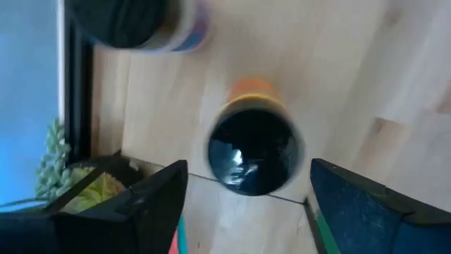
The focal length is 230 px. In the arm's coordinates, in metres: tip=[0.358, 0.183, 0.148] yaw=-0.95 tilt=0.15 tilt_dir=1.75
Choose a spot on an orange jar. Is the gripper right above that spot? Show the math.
Orange jar: at (254, 151)
Going straight down, the gripper lands at: (248, 165)
Error right in the image ≈ 0.002 m
Error up in the image ≈ 0.007 m
Image right, in the arm's axes = (cos(yaw), sin(yaw)) = (cos(-0.95), sin(-0.95)) = (0.582, -0.813)
Image up, in the arm's axes = (-sin(yaw), cos(yaw)) = (0.813, 0.582)
Move = error right · image right + error up · image up = 0.002 · (0.582, -0.813) + 0.007 · (0.813, 0.582) = (0.007, 0.002) m
Goal = tip + move = (0.358, 0.183) + (0.007, 0.002) = (0.365, 0.185) m
Length of the move = √(0.007² + 0.002²) = 0.007 m
Lined up (within 0.02 m)? 0.007 < 0.02, so yes
